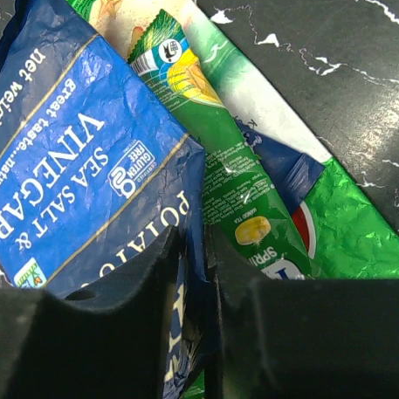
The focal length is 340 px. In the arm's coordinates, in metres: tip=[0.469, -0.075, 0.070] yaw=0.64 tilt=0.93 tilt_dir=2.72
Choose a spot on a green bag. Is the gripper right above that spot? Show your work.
Green bag: pixel (347, 233)
Going straight down, the gripper lands at: (189, 231)
Gap right in the picture ≈ 0.057 m
Gap up in the picture ≈ -0.002 m
Picture right, in the arm's axes = (cos(yaw), sin(yaw)) = (cos(0.64), sin(0.64)) = (0.802, 0.597)
Picture up, in the arm's axes = (-sin(yaw), cos(yaw)) = (-0.597, 0.802)
Move = gap right × picture right + gap up × picture up = 0.057 × (0.802, 0.597) + (-0.002) × (-0.597, 0.802) = (0.047, 0.032) m
Target = tip + move = (0.469, -0.075) + (0.047, 0.032) = (0.516, -0.043) m
Length of the move = √(0.047² + 0.032²) = 0.057 m
Lined up (within 0.02 m)? 0.057 ≥ 0.02, so no
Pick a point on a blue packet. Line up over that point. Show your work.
Blue packet: pixel (77, 172)
Going straight down, the gripper lands at: (189, 231)
Gap right in the picture ≈ -0.061 m
Gap up in the picture ≈ 0.024 m
Picture right, in the arm's axes = (cos(yaw), sin(yaw)) = (cos(0.64), sin(0.64)) = (0.802, 0.597)
Picture up, in the arm's axes = (-sin(yaw), cos(yaw)) = (-0.597, 0.802)
Move = gap right × picture right + gap up × picture up = -0.061 × (0.802, 0.597) + 0.024 × (-0.597, 0.802) = (-0.063, -0.017) m
Target = tip + move = (0.469, -0.075) + (-0.063, -0.017) = (0.406, -0.092) m
Length of the move = √((-0.063)² + (-0.017)²) = 0.065 m
Lined up already (within 0.02 m)? 0.065 ≥ 0.02, so no
